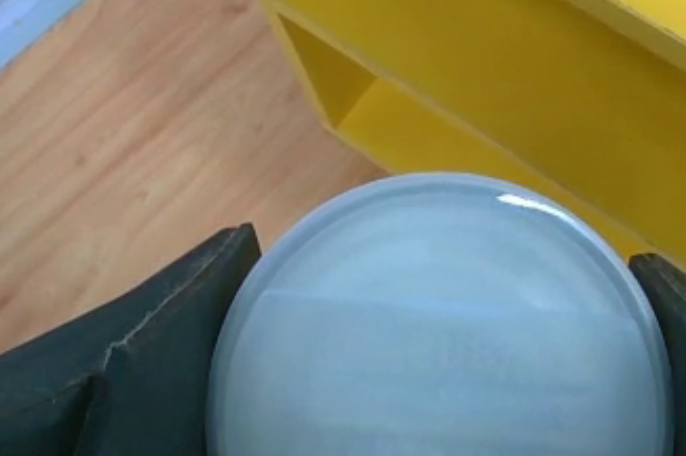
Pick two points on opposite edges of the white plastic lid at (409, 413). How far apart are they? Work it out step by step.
Physical span ~ 6.2 cm
Edge pixels: (210, 413), (670, 413)
Apparent span = 670 - 210 = 460 px
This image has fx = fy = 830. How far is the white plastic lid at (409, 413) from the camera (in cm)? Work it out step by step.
Distance = focal length * physical span / apparent span = 830 * 6.2 / 460 = 11.2 cm
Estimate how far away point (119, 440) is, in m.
0.081
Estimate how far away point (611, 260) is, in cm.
11.8
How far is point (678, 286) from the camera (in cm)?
12.0
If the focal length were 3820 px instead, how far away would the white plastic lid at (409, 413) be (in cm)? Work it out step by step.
Distance = focal length * physical span / apparent span = 3820 * 6.2 / 460 = 51.5 cm
